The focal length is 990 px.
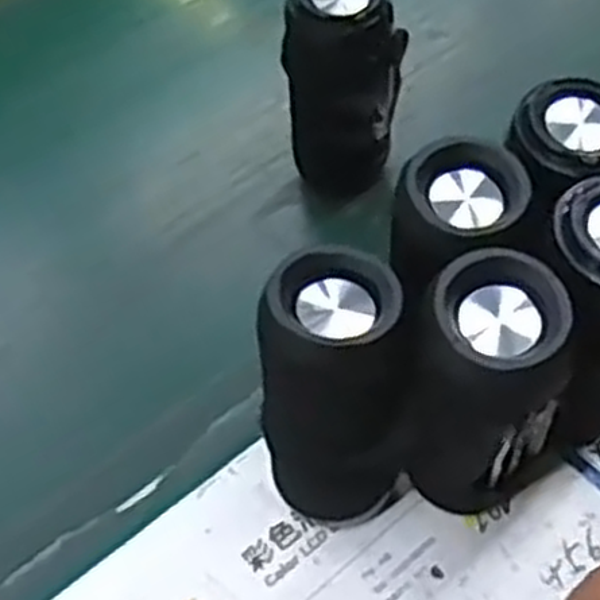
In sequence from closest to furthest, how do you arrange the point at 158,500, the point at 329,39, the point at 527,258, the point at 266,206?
the point at 527,258 → the point at 158,500 → the point at 329,39 → the point at 266,206

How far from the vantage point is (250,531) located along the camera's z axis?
20.23 inches

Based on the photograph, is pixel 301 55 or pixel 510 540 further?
pixel 301 55

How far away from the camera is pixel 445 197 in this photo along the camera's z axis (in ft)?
1.467

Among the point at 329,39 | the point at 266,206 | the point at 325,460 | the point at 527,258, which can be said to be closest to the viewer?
the point at 527,258

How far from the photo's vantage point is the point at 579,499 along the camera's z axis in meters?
0.508

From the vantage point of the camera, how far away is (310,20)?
0.575m

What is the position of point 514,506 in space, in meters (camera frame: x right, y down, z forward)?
(0.110, 0.105, 0.511)

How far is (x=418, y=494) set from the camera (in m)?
0.512

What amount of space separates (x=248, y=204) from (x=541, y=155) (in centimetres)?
27.4

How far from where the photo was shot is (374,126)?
2.112 feet

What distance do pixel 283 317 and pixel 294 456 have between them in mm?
96

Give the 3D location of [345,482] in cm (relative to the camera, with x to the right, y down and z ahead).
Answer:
(2.2, 8.6, 47.9)

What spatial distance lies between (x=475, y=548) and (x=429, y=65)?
0.390m

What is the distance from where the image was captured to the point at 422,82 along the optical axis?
733 mm

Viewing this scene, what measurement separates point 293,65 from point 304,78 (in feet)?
0.035

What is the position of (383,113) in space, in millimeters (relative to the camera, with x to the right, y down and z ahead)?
(55, -122, 643)

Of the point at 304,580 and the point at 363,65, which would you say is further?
the point at 363,65

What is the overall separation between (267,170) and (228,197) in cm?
3.5

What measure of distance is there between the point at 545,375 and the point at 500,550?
13.0 centimetres

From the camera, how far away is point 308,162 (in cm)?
66.7

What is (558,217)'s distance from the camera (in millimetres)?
429

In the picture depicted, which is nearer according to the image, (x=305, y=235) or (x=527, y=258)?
(x=527, y=258)
